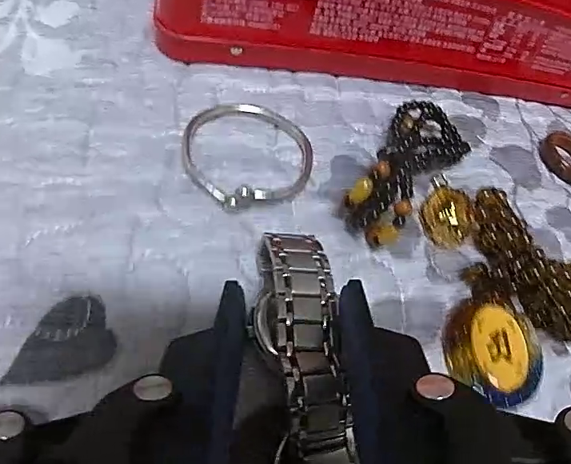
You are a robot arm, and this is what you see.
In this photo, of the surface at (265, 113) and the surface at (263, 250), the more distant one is the surface at (265, 113).
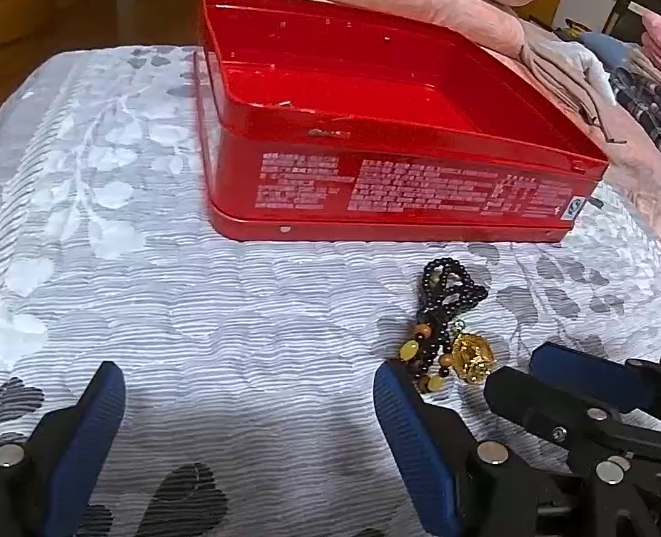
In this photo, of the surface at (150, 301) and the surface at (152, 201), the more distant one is the surface at (152, 201).
